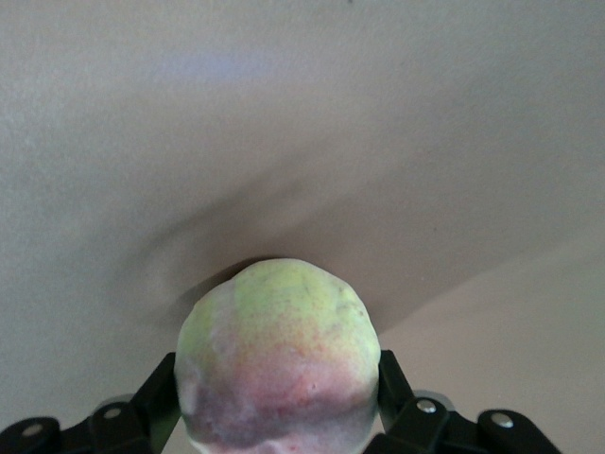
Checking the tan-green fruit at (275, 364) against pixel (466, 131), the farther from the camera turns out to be pixel (466, 131).
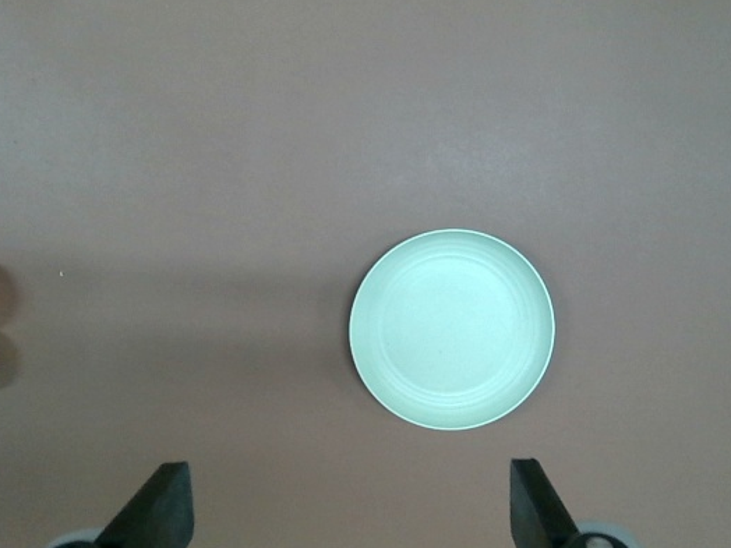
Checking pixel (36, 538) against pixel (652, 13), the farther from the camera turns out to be pixel (36, 538).
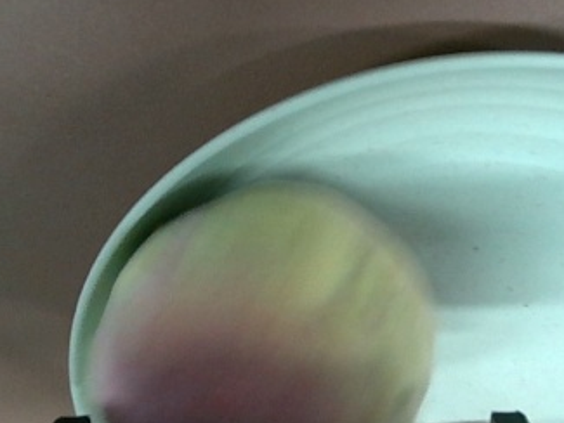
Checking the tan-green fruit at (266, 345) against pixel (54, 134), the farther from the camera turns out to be pixel (54, 134).
